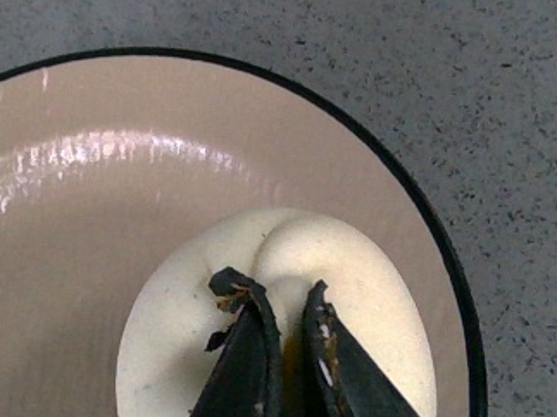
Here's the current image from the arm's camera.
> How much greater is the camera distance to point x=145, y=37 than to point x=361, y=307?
Roughly 20.5 cm farther from the camera.
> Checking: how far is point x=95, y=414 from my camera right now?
Approximately 21.3 cm.
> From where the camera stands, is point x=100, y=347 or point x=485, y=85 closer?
That would be point x=100, y=347.
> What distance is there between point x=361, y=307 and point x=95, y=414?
It comes to 13.6 cm.
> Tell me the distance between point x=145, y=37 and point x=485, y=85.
Estimated: 15.0 cm.
